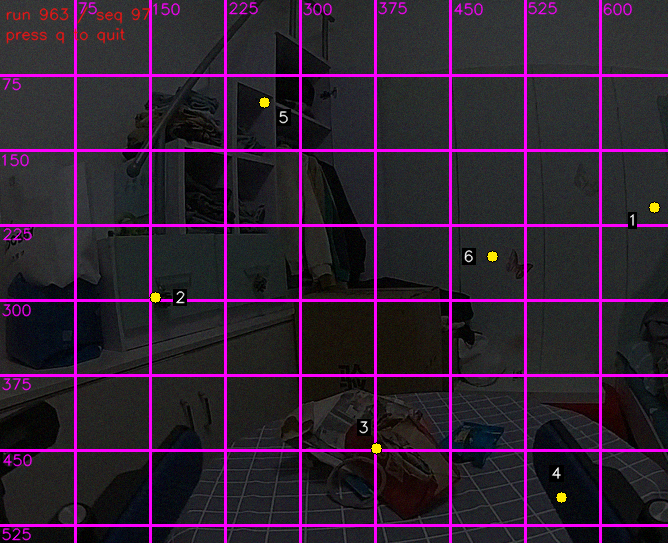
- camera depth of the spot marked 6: 5.8 ft.
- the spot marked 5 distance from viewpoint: 5.2 ft.
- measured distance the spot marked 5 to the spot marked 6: 3.9 ft.
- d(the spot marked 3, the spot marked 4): 1.2 ft.
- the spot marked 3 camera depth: 1.4 ft.
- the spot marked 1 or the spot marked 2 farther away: The spot marked 1.
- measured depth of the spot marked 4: 0.3 ft.
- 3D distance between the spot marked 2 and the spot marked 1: 6.4 ft.
